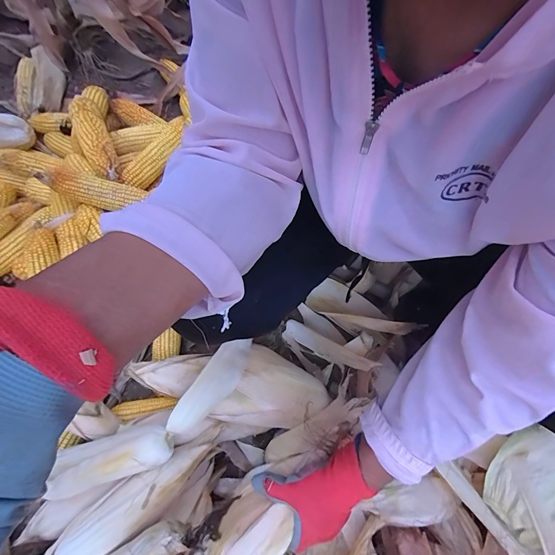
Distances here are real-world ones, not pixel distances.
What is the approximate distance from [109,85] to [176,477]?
0.98 meters

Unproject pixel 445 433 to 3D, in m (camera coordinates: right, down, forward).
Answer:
(0.159, 0.147, 0.306)

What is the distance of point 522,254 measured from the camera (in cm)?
25.0

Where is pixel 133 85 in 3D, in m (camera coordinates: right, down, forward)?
(-0.403, -0.538, 0.909)

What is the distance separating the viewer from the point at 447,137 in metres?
0.21

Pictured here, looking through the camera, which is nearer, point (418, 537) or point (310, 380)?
point (418, 537)

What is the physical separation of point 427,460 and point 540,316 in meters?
0.19

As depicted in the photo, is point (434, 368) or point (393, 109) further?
point (434, 368)

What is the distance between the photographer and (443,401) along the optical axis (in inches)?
12.10

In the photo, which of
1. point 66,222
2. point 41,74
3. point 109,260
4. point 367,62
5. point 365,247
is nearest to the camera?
point 109,260

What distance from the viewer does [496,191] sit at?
0.698 ft

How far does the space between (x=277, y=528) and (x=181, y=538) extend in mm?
117

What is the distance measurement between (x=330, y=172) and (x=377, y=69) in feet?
0.26

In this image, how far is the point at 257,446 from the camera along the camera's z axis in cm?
60.0

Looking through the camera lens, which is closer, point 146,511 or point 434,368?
point 434,368

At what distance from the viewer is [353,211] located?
0.923ft

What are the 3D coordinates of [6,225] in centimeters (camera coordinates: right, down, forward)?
(-52.4, -10.0, 62.4)

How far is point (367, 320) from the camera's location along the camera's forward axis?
60.7cm

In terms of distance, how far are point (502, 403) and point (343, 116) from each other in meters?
0.27

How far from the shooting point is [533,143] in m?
0.18

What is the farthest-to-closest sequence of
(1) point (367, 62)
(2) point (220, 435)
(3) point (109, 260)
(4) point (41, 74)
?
1. (4) point (41, 74)
2. (2) point (220, 435)
3. (1) point (367, 62)
4. (3) point (109, 260)

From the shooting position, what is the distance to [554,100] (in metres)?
0.17

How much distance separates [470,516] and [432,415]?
0.961ft
